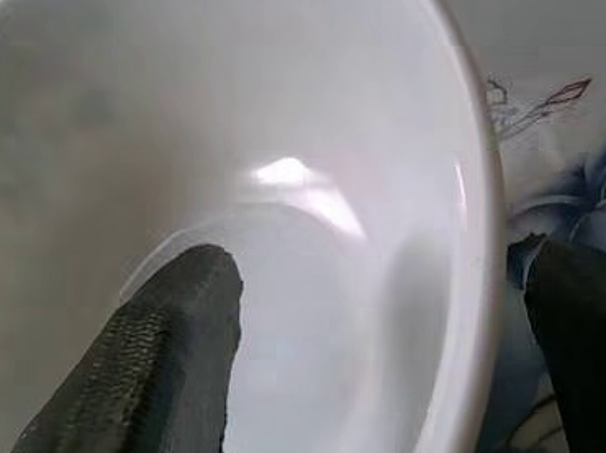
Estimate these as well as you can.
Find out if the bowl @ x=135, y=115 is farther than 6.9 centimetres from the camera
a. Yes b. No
a.
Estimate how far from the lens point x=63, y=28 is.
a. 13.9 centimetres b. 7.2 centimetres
a.
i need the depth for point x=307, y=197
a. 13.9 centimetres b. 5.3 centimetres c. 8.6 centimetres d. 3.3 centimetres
a.
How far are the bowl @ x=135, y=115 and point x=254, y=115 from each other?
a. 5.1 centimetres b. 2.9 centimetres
b.
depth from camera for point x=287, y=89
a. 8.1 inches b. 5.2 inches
b.
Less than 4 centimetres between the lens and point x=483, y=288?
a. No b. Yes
a.
